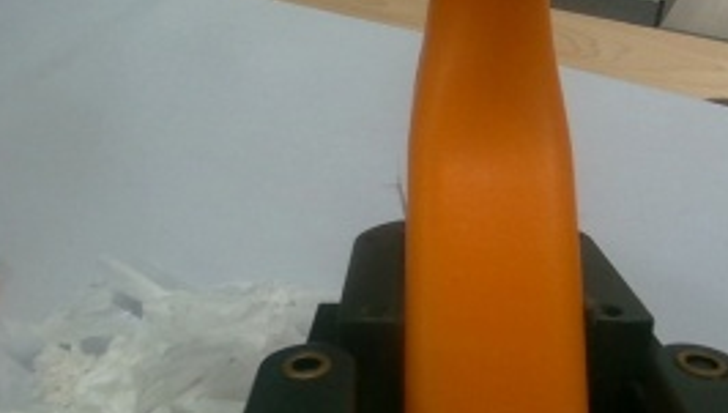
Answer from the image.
**Question:** closer to camera: point x=132, y=288 or the scraps at pixel x=110, y=362?
a: point x=132, y=288 b: the scraps at pixel x=110, y=362
**Answer:** b

**Question:** Estimate the camera's range to point x=381, y=45.
a: 18 centimetres b: 79 centimetres c: 9 centimetres d: 38 centimetres
**Answer:** d

**Question:** Is it point x=143, y=165 or point x=88, y=36 that's farther from the camera?
a: point x=143, y=165 b: point x=88, y=36
**Answer:** b

**Question:** Find the distance between point x=198, y=389 and the camera.
a: 30 centimetres b: 11 centimetres c: 18 centimetres d: 7 centimetres
**Answer:** c

